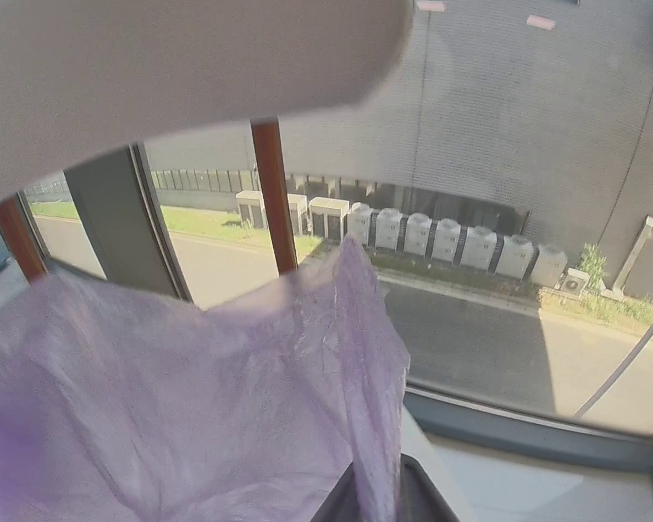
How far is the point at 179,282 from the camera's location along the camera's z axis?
2.572ft

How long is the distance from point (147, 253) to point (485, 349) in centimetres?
83.3

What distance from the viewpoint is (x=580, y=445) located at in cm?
39.9

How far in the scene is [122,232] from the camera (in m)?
0.630

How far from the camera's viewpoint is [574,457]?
0.385 meters

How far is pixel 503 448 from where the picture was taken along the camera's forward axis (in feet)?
1.488

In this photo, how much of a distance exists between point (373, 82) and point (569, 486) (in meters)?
0.811

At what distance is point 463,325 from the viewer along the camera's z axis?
0.517 metres

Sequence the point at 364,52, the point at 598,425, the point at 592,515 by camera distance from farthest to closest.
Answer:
the point at 598,425
the point at 592,515
the point at 364,52

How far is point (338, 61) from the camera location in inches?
7.01

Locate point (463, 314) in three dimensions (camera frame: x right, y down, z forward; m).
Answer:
(0.269, 0.100, 0.516)

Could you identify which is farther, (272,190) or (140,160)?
(140,160)

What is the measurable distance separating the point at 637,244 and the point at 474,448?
53.2 cm

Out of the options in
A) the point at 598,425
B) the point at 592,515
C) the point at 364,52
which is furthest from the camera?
the point at 598,425

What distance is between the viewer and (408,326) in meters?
0.570

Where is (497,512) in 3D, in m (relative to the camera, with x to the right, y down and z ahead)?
(0.328, 0.495, 0.363)

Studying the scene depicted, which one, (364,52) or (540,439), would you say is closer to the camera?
(364,52)

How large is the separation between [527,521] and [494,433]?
207 millimetres

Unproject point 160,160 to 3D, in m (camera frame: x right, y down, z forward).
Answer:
(-0.404, -0.250, 0.655)

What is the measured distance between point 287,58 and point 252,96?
1.54 inches

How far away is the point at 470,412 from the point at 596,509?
39.6cm

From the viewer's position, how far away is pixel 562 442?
0.419 m

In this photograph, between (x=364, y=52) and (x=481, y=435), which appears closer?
(x=364, y=52)
